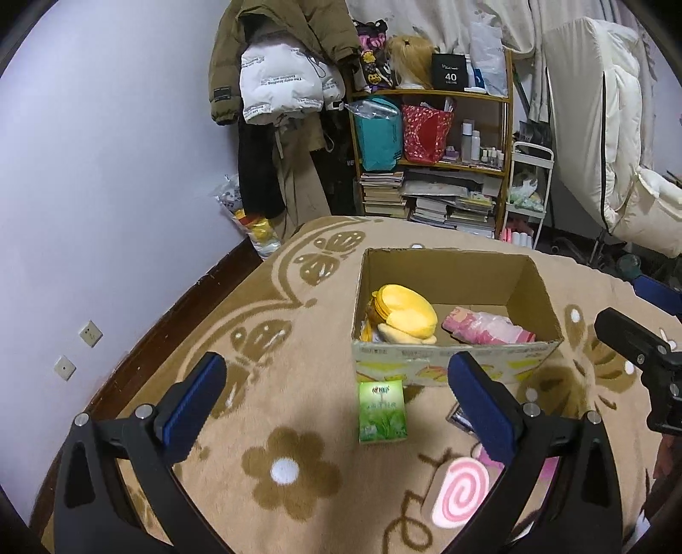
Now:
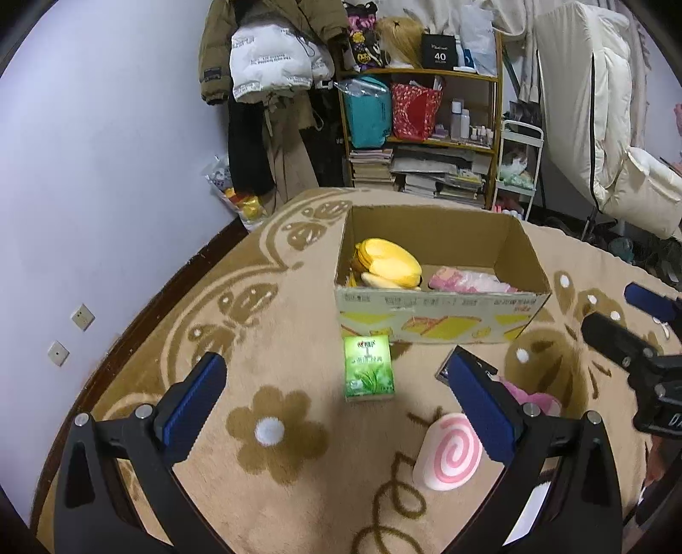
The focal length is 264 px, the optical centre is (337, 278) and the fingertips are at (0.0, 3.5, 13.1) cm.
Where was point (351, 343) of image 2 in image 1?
[366, 389]
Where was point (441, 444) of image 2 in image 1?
[450, 487]
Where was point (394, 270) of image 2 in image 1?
[411, 322]
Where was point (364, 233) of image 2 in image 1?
[380, 278]
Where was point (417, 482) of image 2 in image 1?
[426, 519]
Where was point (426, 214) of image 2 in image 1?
[441, 257]
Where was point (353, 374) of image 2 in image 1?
[367, 420]
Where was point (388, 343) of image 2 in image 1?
[402, 387]
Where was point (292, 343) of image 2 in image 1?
[306, 385]
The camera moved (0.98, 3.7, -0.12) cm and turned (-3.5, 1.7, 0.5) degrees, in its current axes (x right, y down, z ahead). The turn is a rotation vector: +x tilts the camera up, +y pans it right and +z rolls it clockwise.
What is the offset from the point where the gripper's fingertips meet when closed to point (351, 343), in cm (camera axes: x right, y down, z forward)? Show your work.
Match in image 1: (366, 389)
Lens distortion: too large to triangulate
Estimated depth ≈ 30.1 cm
Right of the camera ≈ 1.7 cm
Down from the camera ≈ 7.6 cm
From the fingertips = (right, down, depth) - fingertips = (1.7, 7.6, 30.1) - (0.0, 3.5, 13.1) = (1.7, 4.1, 17.0) cm
Between the fingers? no
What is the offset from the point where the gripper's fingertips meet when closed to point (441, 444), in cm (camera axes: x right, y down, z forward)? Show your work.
Match in image 1: (450, 487)
Lens distortion: too large to triangulate
Estimated depth ≈ 19.2 cm
Right of the camera ≈ 9.5 cm
Down from the camera ≈ 15.3 cm
From the fingertips = (right, down, depth) - fingertips = (9.5, 15.3, 19.2) - (0.0, 3.5, 13.1) = (9.5, 11.8, 6.1) cm
Between the fingers? no
